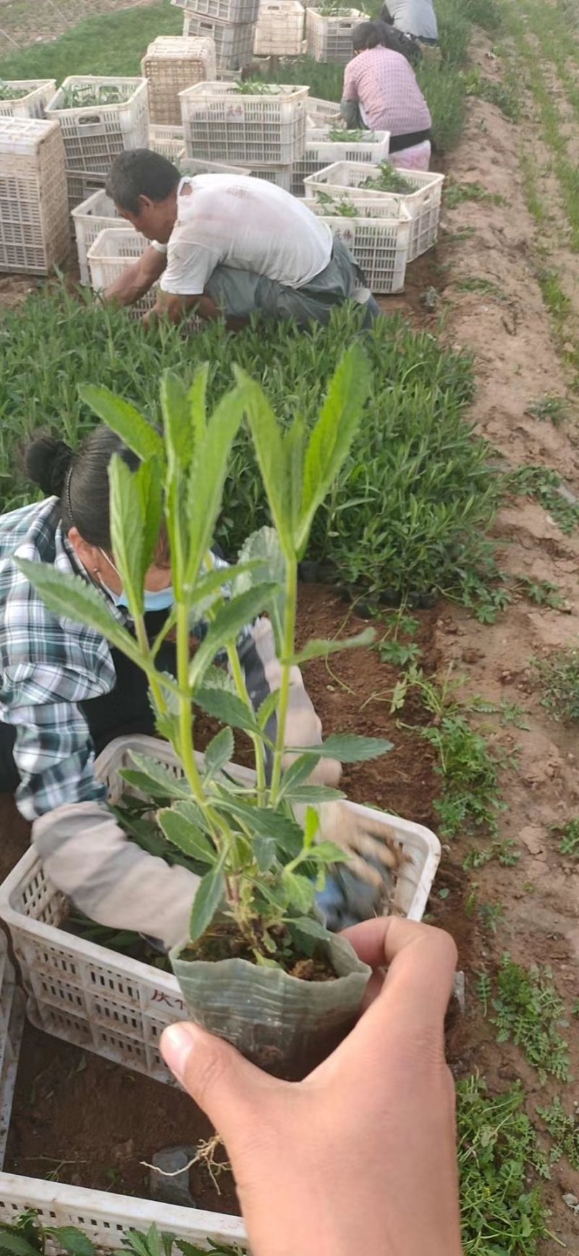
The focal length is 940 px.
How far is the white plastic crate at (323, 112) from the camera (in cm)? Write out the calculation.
Edge pixels: (306, 112), (340, 112)
Real size: about 26.0 cm
Size in pixels = 340 - 306 = 34 px
Distance from the camera = focal length * real size / size in pixels = 940 * 26.0 / 34 = 718.8 cm
